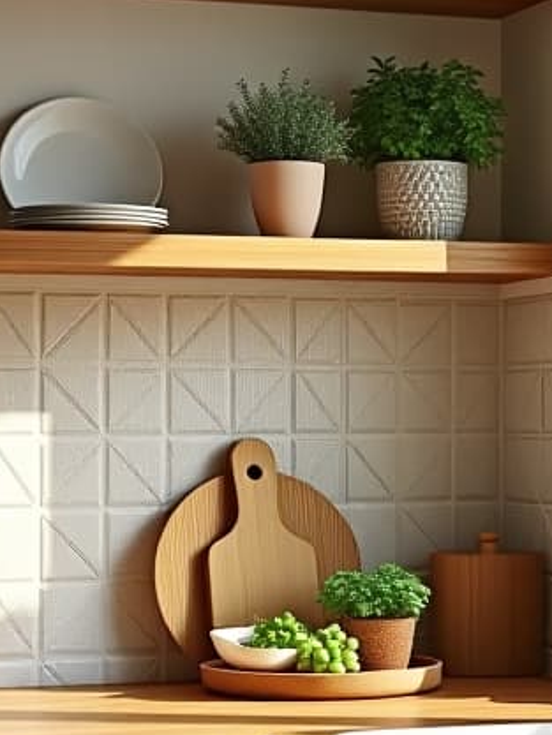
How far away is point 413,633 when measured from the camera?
10.9 feet

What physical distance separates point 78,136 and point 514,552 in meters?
0.96

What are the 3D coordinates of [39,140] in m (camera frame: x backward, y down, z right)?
(-3.31, -0.34, -0.35)

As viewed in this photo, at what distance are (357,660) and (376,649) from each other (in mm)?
35

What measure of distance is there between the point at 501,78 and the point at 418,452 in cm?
63

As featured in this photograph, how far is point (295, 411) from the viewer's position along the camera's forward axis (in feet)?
11.4

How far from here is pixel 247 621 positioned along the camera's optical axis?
11.1ft

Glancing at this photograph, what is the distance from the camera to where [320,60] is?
11.5 ft

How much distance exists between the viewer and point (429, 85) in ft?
11.0

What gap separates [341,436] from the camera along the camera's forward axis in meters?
3.50

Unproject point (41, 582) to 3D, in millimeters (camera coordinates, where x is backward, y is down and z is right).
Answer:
(-3314, 324, -353)

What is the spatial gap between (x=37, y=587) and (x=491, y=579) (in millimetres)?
699

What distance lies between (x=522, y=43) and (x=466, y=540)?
0.81 metres

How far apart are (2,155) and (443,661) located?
102 centimetres

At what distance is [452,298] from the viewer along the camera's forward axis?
3.57 metres

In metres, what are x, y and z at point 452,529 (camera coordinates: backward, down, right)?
(-3.57, 0.26, 0.29)

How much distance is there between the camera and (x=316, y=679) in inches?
124

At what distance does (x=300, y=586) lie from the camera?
11.2 feet
